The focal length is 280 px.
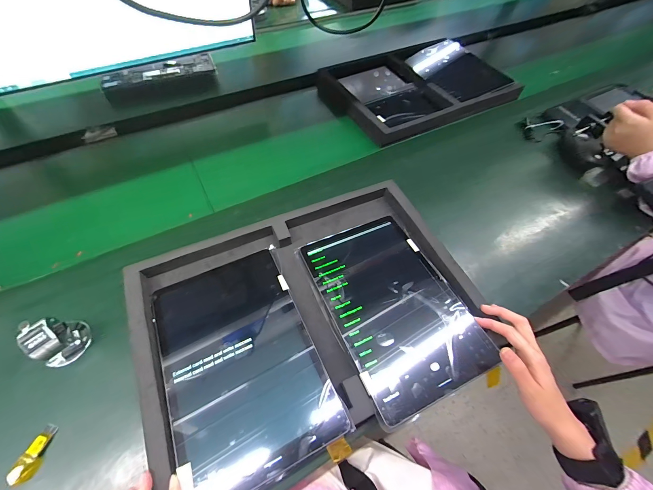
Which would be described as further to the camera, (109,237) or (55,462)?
(109,237)

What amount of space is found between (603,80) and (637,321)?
56.1cm

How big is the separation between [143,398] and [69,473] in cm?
11.3

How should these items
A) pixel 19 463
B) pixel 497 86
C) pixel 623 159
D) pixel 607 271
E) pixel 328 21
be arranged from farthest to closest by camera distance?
pixel 328 21
pixel 607 271
pixel 497 86
pixel 623 159
pixel 19 463

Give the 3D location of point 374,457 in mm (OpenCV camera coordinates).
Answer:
(81, 364, 479)

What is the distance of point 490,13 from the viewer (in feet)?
3.956

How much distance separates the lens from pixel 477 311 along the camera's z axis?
38.4cm

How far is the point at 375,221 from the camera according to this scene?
18.90 inches

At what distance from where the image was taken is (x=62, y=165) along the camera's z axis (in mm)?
829

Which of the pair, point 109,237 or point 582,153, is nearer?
point 109,237

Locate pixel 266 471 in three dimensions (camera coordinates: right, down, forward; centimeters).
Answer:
(-5.8, 22.0, 27.1)

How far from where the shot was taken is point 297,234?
1.485 ft

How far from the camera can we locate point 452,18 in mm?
1252

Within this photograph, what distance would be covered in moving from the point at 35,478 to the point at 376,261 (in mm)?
459

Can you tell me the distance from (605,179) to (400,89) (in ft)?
1.536

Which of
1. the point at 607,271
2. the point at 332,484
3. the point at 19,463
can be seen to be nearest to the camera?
the point at 19,463

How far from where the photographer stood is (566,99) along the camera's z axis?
66.6 centimetres

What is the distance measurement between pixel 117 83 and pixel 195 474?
2.583ft

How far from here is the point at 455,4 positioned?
1.221m

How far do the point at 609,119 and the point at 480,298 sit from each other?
48.0 cm

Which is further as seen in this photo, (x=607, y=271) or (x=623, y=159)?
(x=607, y=271)

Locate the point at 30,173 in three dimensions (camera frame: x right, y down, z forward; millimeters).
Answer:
(-813, -195, 767)

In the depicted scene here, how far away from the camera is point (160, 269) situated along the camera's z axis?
39.7 centimetres
